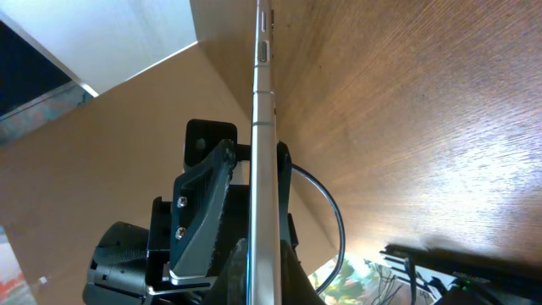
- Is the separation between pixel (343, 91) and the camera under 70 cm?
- Yes
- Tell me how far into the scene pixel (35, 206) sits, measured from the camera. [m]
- The depth is 0.772 m.
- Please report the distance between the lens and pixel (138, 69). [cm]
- It's roughly 86.4 cm from the lens.
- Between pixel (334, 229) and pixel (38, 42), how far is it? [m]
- About 0.815 m, straight-line.
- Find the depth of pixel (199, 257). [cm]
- Estimated at 15.0 cm.
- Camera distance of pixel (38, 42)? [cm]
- The depth is 59.6 cm.
